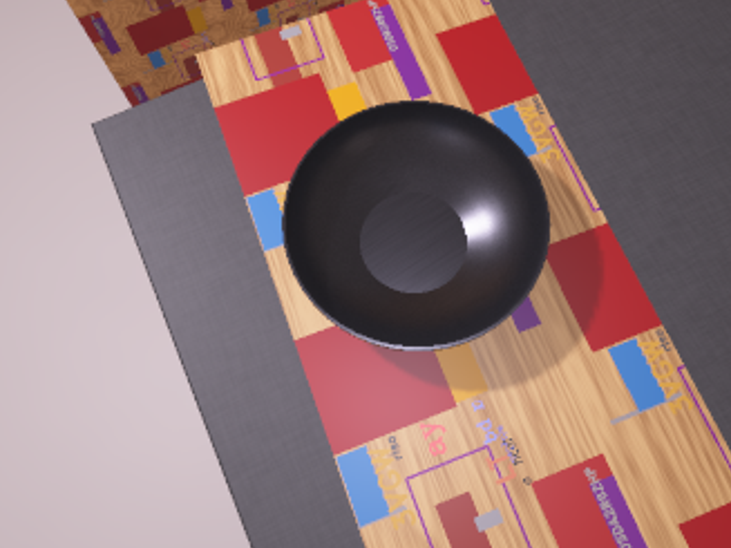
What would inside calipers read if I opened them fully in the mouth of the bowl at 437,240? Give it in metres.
0.174 m
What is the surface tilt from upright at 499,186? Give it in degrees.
51 deg
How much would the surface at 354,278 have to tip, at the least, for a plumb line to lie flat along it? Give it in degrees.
63 deg
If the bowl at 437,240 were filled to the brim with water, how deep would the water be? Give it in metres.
0.047 m
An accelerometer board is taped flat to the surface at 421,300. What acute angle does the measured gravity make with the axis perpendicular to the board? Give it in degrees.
23 deg
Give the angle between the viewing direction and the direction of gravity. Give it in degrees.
18 deg
